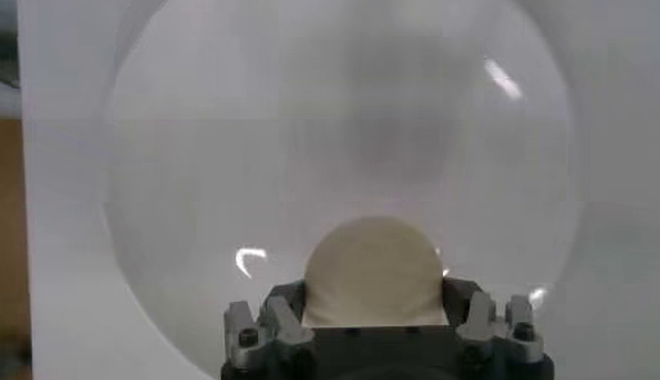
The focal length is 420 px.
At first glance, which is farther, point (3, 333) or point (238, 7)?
point (3, 333)

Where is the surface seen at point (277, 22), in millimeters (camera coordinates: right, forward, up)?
(-34, 288, 112)

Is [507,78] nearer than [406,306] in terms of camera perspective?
No

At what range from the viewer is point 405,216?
30.2 centimetres

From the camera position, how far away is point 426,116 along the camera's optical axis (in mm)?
297

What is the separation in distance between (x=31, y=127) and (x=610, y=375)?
46.1 cm

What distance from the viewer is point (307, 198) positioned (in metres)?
0.301

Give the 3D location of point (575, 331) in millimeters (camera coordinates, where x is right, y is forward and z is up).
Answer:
(190, 308, -110)

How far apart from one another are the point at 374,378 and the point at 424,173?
7.43 inches

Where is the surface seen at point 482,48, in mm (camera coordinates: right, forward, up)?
(105, 286, 98)

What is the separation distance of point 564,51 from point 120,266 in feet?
1.117

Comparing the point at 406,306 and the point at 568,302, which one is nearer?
the point at 406,306

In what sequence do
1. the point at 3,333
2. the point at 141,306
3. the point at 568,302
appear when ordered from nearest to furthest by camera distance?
the point at 141,306, the point at 568,302, the point at 3,333

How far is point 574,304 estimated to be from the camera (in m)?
0.307

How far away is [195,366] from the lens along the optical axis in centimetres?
28.2

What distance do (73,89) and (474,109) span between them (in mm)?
276

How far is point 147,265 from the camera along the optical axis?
0.935 feet

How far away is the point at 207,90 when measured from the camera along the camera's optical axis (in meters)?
0.291

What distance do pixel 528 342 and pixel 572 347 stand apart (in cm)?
21.1

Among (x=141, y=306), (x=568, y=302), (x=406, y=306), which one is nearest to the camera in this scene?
(x=406, y=306)

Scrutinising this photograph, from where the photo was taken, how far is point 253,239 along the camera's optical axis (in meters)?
0.301

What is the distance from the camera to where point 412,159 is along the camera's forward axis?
30.0cm

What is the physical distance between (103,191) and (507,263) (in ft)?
0.919
